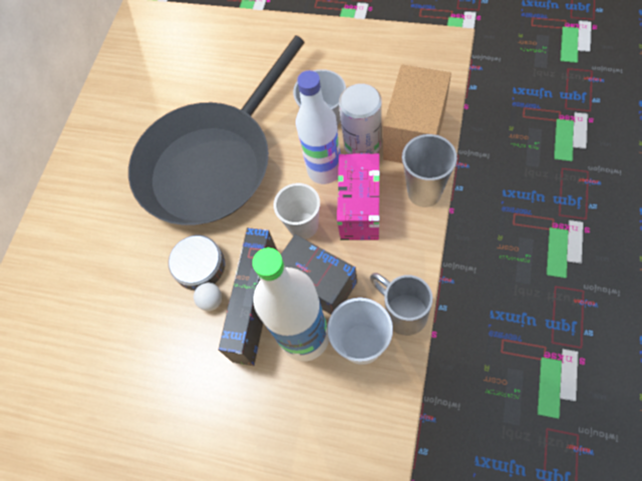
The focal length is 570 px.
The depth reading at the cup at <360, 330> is 84.7 cm.
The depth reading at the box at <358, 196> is 86.0 cm.
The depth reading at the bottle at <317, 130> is 82.6 cm.
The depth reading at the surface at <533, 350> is 147.7 cm.
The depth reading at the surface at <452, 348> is 149.9 cm.
